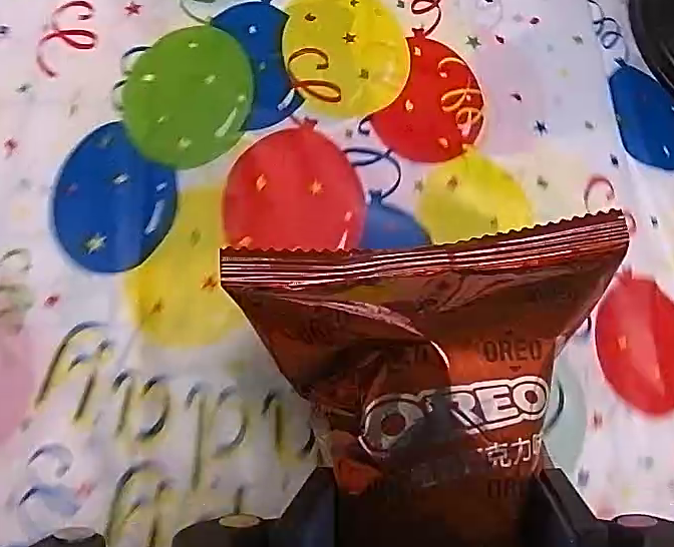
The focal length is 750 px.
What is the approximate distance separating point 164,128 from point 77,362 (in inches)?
3.04

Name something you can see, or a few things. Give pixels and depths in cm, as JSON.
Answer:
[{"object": "brown foil Oreo packet", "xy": [435, 382], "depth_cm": 13.0}]

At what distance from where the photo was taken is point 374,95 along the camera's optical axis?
0.24 metres

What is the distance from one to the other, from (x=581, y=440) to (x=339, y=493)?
4.41 inches

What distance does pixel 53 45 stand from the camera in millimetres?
236

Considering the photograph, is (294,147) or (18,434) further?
(294,147)

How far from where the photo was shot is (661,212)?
9.68 inches

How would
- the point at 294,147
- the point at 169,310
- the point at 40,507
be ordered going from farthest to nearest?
the point at 294,147, the point at 169,310, the point at 40,507

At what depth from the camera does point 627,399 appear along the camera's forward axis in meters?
0.22

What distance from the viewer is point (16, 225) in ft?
0.71

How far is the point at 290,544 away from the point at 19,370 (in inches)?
5.08

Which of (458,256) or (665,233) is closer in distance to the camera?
(458,256)

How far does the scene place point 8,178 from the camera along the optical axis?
22.0 centimetres

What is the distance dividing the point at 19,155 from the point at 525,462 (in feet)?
0.59

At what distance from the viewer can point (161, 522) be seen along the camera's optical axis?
0.641 feet

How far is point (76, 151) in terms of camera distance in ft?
0.74

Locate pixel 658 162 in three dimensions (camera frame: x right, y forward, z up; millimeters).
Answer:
(115, 253, 41)

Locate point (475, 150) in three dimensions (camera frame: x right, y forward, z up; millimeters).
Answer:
(45, 243, 41)
